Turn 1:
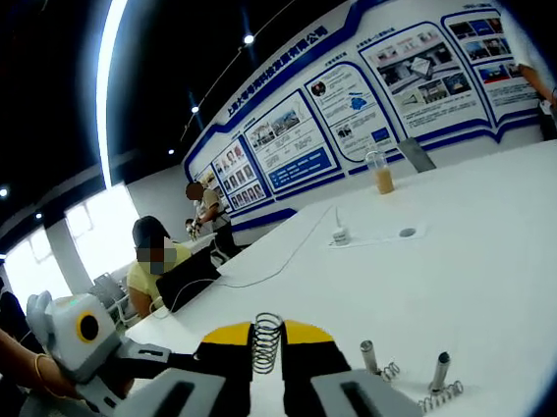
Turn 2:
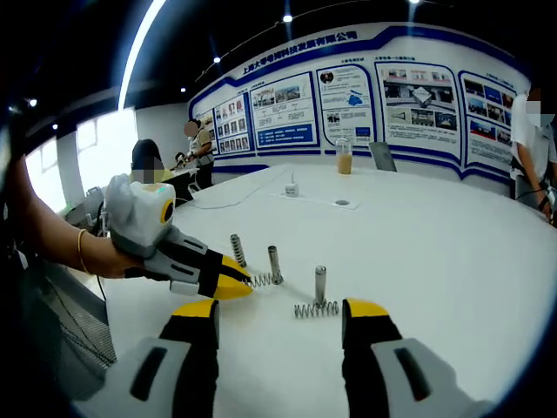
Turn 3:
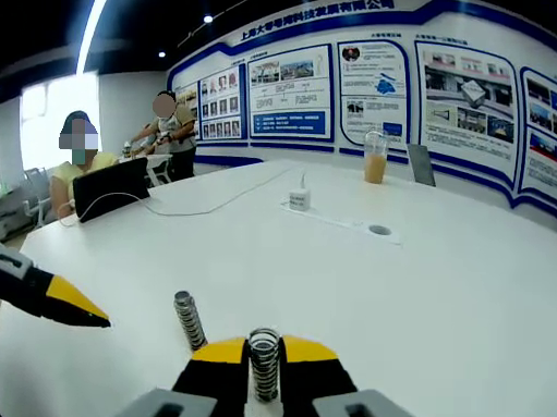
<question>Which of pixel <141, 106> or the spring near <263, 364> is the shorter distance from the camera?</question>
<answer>The spring near <263, 364></answer>
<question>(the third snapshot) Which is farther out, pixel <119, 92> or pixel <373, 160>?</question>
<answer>Pixel <119, 92></answer>
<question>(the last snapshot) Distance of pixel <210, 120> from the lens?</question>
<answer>11.0 feet</answer>
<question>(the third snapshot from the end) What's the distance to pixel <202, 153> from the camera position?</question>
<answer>12.8 feet</answer>
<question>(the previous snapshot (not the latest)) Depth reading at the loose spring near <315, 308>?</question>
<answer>0.6 feet</answer>
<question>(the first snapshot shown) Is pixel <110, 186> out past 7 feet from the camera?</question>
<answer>Yes</answer>
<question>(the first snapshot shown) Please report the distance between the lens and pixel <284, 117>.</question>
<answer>8.0 feet</answer>
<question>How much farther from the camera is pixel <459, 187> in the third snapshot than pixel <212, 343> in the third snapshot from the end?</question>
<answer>4.7 feet</answer>
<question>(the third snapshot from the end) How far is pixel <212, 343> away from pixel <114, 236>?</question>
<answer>15.9 feet</answer>
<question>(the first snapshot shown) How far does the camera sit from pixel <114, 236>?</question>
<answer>11.1 feet</answer>
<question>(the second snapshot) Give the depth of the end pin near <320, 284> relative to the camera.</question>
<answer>0.6 feet</answer>
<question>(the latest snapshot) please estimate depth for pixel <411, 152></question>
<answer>3.0 feet</answer>
